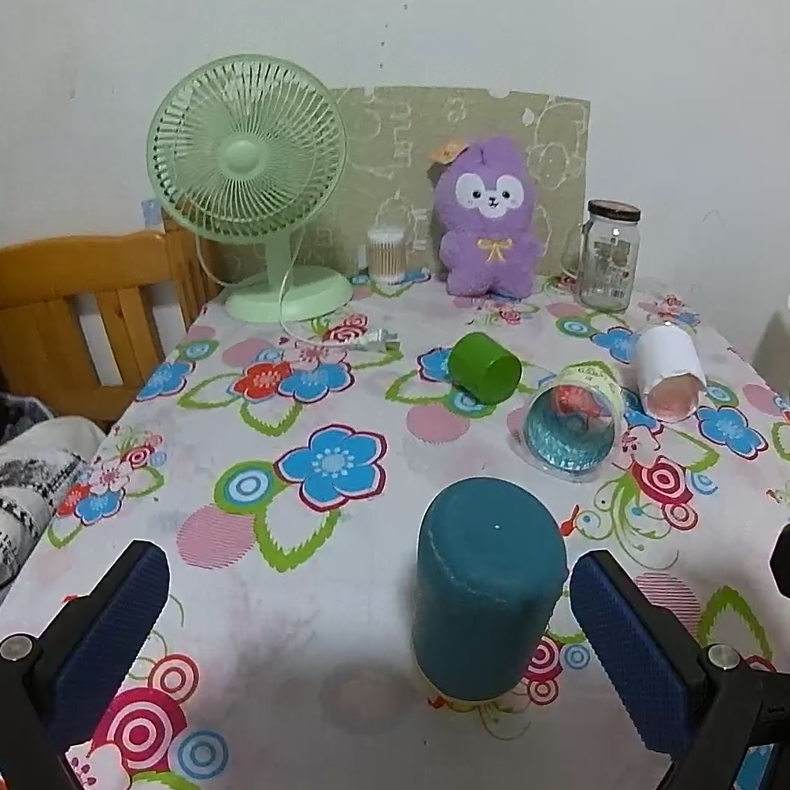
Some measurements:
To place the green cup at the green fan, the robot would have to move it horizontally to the left in the image.
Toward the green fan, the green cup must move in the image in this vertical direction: up.
